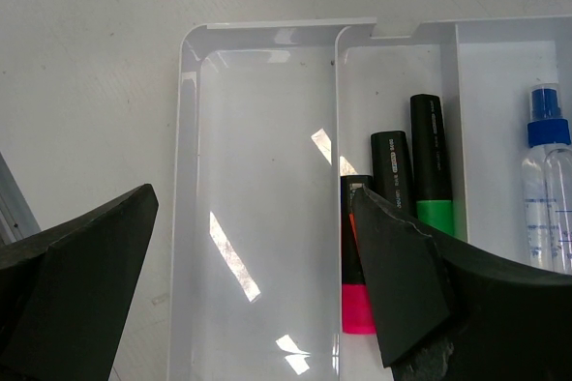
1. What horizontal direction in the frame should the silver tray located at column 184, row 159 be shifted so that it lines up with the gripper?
right
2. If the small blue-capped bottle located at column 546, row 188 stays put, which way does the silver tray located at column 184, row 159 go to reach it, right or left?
right
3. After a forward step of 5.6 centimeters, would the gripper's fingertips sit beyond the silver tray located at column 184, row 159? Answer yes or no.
no
